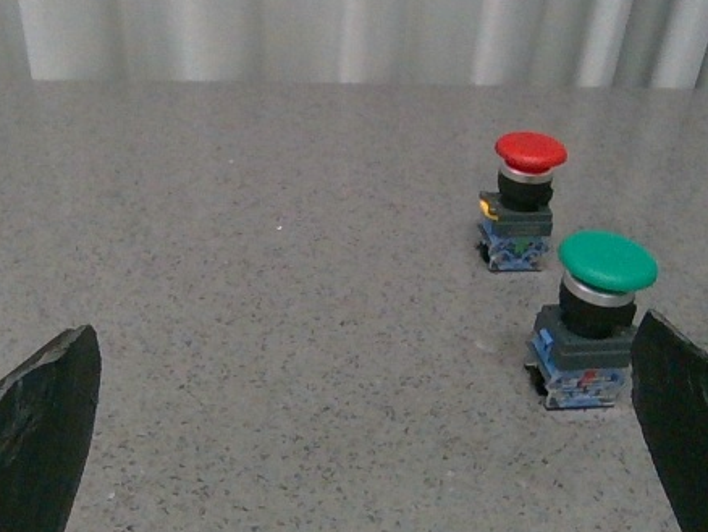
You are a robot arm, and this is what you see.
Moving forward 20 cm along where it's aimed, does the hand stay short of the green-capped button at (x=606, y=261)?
no

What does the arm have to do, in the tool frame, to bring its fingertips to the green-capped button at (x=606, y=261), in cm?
right 11.6 cm, down 8.2 cm, forward 13.4 cm

